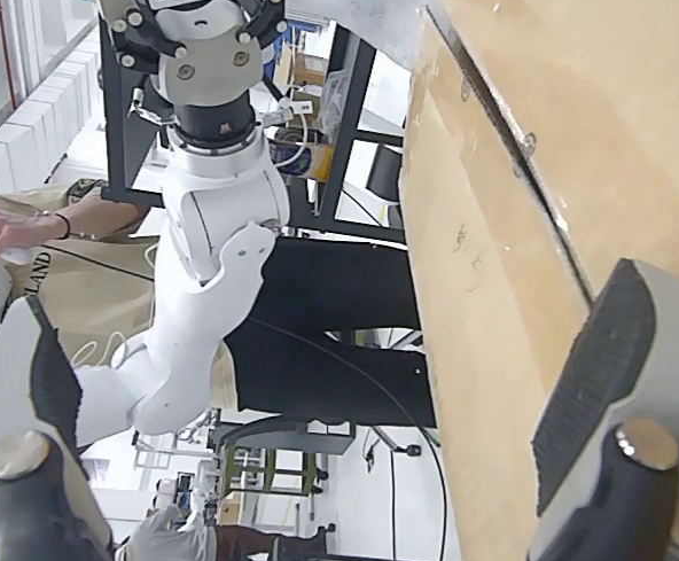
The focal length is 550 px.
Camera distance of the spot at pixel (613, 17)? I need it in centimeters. 13.1 cm
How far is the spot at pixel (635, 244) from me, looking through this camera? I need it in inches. 4.5 in
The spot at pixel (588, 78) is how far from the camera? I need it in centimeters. 13.8 cm
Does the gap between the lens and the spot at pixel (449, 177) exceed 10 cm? yes
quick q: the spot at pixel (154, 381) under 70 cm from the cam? yes
